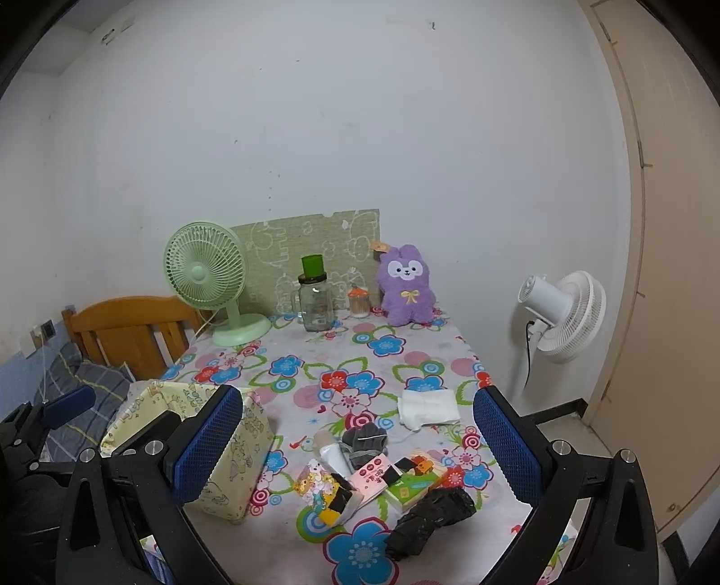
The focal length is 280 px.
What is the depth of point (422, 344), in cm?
59.8
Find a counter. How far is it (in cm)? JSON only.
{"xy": [314, 368], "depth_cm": 54.5}
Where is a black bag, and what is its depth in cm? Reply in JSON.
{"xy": [428, 517], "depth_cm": 20.7}
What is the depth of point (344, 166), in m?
0.683
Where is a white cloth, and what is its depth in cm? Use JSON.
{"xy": [428, 407], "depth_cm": 37.3}
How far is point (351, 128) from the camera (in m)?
0.640
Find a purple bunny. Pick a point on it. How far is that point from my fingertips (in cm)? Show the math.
Where the fingertips would meet: pixel (360, 384), depth ≈ 12.9 cm
Purple bunny: pixel (405, 285), depth ≈ 68.3 cm
Forward = object depth - fingertip depth = 68.3 - 12.9 = 55.4 cm
Right of the fingertips ≈ 11.7 cm
Down from the fingertips ≈ -9.2 cm
Distance = √(forward² + right² + down²) = √(55.4² + 11.7² + (-9.2)²) = 57.4 cm
